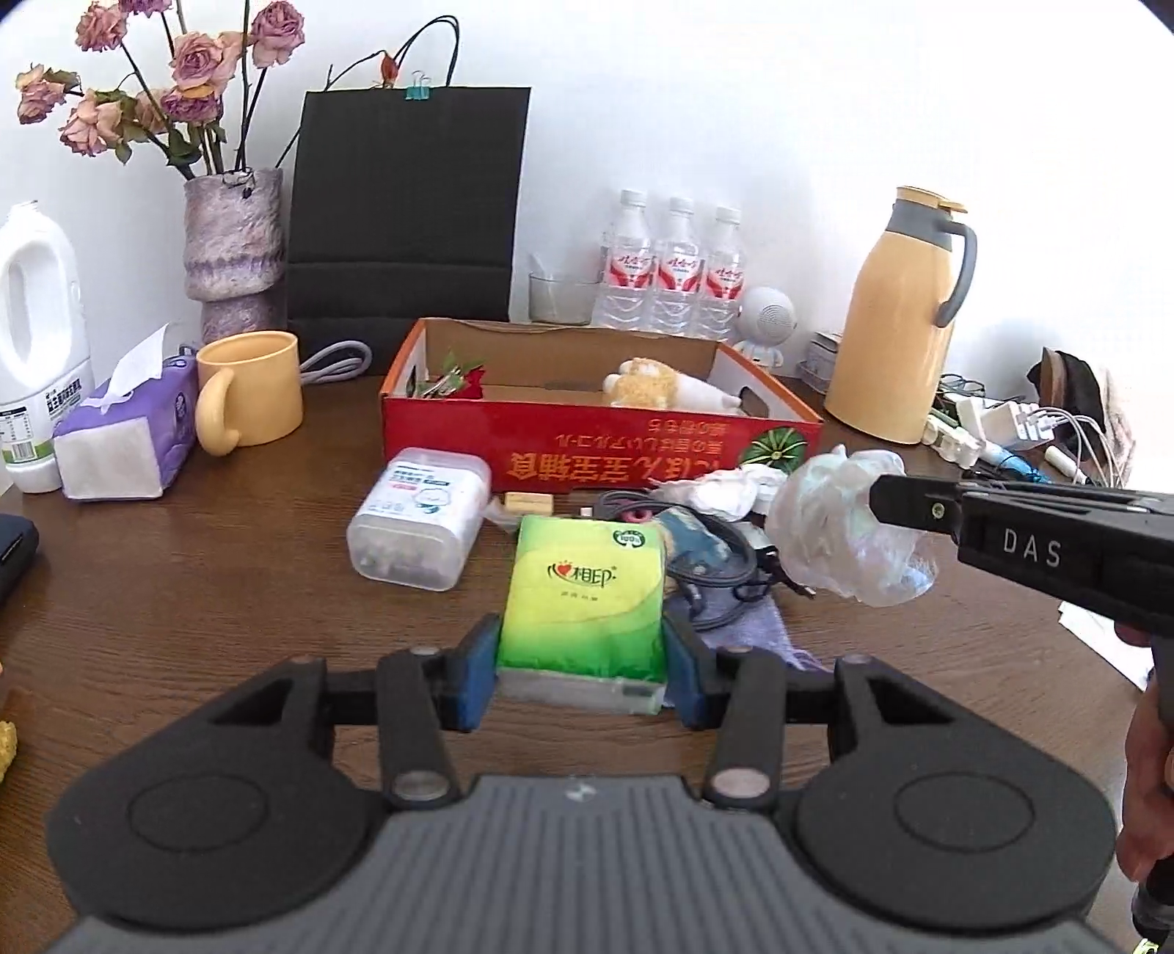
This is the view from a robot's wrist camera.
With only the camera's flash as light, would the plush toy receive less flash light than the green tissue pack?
Yes
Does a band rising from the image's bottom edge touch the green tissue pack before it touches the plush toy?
Yes
